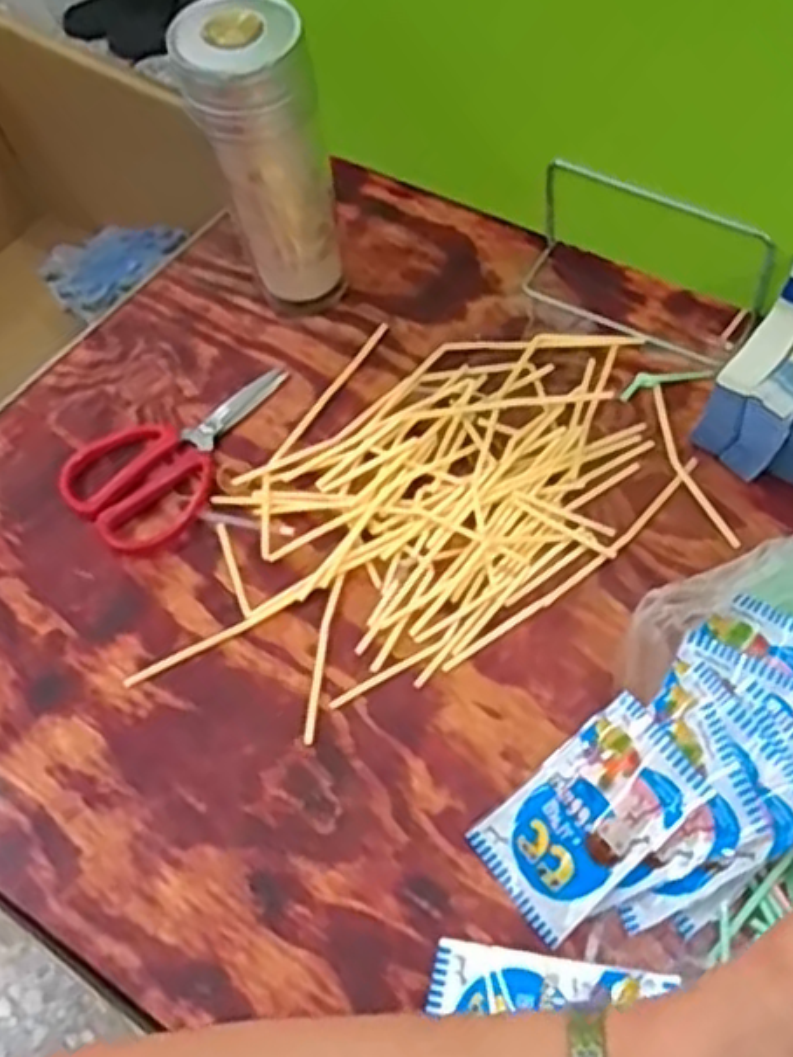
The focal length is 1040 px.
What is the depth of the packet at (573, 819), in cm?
48.6
